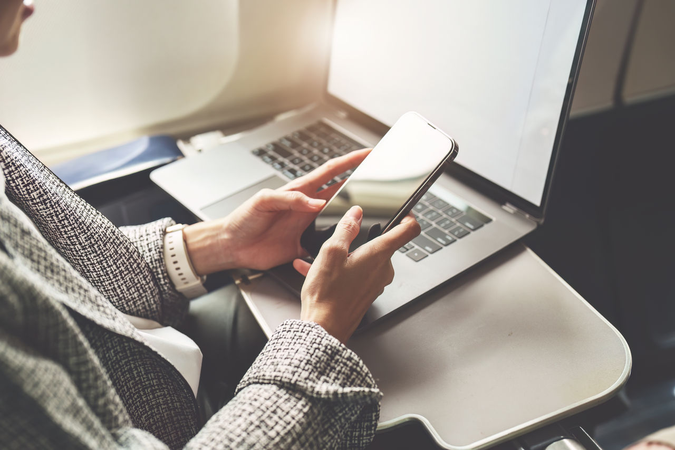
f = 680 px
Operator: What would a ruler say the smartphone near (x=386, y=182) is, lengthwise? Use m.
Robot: roughly 0.148 m
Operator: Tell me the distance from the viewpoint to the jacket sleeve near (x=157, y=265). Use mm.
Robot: roughly 600 mm
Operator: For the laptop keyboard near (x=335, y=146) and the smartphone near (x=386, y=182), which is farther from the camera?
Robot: the laptop keyboard
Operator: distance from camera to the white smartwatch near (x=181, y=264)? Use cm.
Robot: roughly 60.7 cm
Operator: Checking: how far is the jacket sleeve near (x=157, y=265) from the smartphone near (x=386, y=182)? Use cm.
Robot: roughly 21.6 cm
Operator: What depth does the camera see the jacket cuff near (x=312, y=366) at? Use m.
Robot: roughly 0.467 m
